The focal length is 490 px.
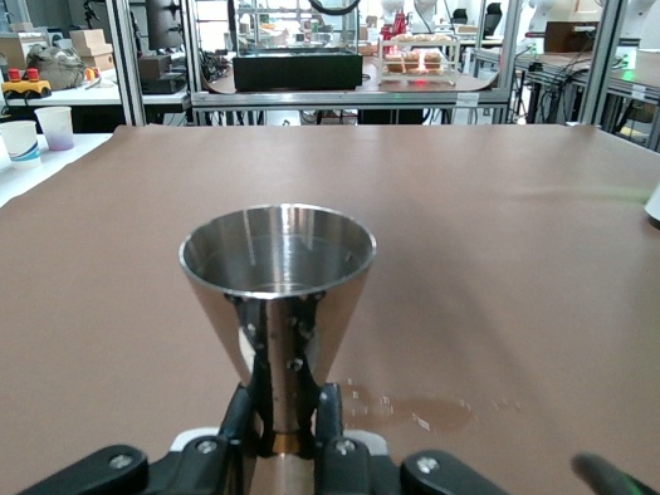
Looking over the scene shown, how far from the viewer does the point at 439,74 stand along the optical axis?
6.662 feet

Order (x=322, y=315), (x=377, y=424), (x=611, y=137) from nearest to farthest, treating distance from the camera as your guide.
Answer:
(x=322, y=315)
(x=377, y=424)
(x=611, y=137)

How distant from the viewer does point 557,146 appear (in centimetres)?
105.3

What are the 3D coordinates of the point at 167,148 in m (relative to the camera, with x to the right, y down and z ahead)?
(-0.351, -0.213, 1.042)

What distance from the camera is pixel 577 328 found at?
17.67 inches

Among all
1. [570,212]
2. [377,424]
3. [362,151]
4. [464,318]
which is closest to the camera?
[377,424]

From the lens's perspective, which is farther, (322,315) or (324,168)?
(324,168)

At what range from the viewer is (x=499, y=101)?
1.810m

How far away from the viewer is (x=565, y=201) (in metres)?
0.750

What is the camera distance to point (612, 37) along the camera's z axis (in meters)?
1.153

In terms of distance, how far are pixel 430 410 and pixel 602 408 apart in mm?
126

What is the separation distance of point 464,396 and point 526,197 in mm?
481

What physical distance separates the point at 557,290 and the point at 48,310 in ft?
1.691

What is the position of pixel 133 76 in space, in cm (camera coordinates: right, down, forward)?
(-47.9, -41.9, 116.8)

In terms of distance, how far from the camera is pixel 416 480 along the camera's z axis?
0.106 m

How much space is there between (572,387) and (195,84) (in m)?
1.738

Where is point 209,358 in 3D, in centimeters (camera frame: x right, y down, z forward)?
(-10.2, 9.4, 40.9)

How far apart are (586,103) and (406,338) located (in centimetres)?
108.9

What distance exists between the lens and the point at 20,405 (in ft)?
1.171

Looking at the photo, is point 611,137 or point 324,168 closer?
point 324,168

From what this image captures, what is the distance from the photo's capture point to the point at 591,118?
1248 millimetres

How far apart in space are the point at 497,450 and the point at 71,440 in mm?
288

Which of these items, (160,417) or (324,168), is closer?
(160,417)
